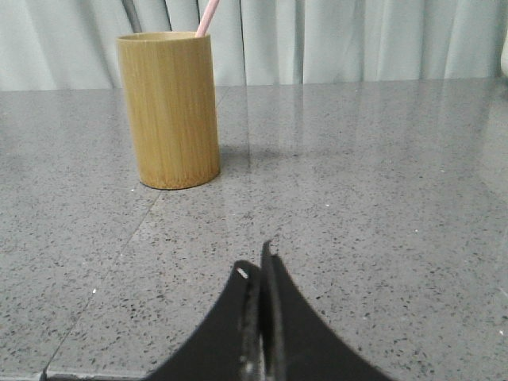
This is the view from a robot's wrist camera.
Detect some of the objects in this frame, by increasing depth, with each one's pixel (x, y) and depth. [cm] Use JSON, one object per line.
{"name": "bamboo cup", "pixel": [168, 83], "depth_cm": 31.9}
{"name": "pink straw", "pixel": [209, 14], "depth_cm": 32.6}

